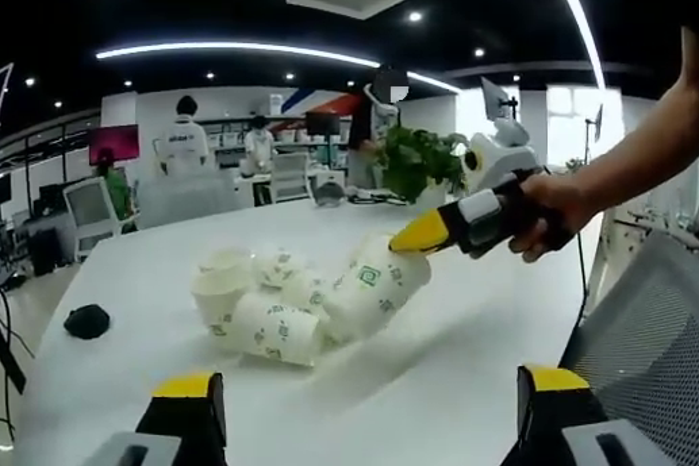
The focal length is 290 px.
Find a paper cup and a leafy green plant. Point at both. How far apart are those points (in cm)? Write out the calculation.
Paper cup: at (381, 280), depth: about 23.1 cm
Leafy green plant: at (414, 158), depth: about 82.5 cm
Difference in the image plane: about 30.1 cm
Depth difference = 82.5 - 23.1 = 59.4 cm
Straight-line distance = sqrt(difference in the image plane^2 + depth difference^2) = sqrt(30.1^2 + 59.4^2) = 66.6 cm
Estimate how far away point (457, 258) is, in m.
0.570
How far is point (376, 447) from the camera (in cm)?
18.1
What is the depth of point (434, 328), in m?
0.340
